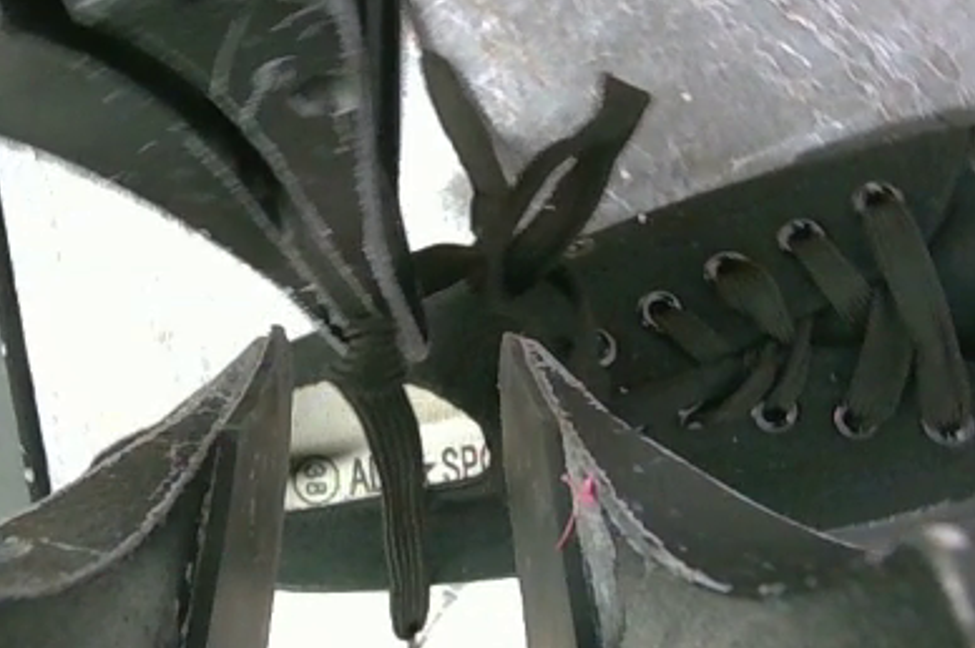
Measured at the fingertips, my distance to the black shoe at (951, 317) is 11.5 cm.
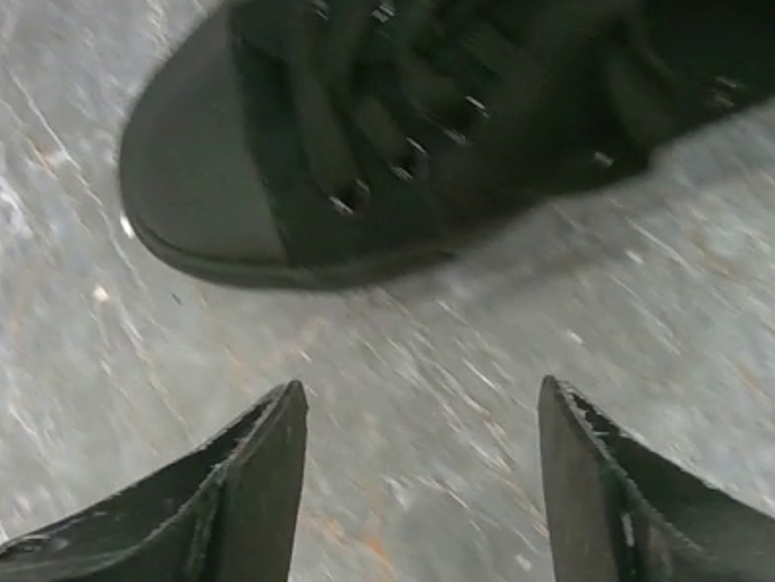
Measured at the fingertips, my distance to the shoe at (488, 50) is 7.1 cm.
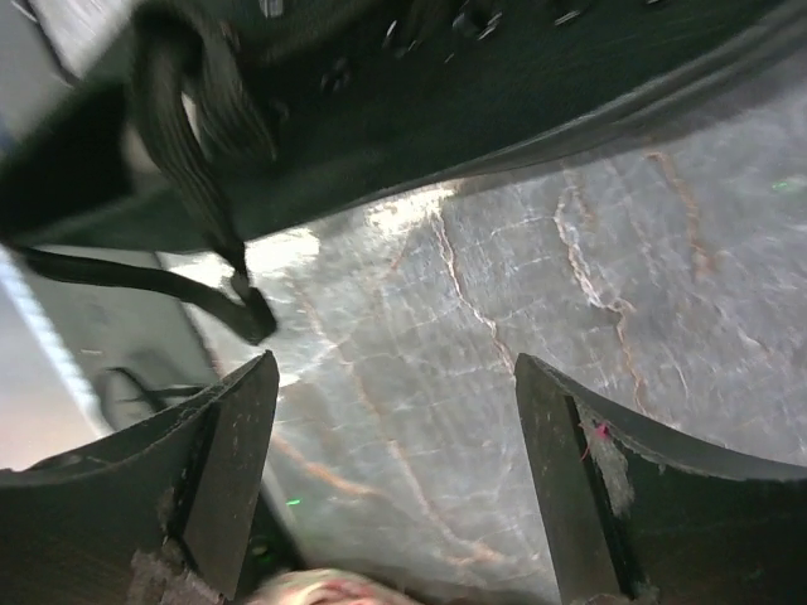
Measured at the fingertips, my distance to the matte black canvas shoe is 8.0 cm.
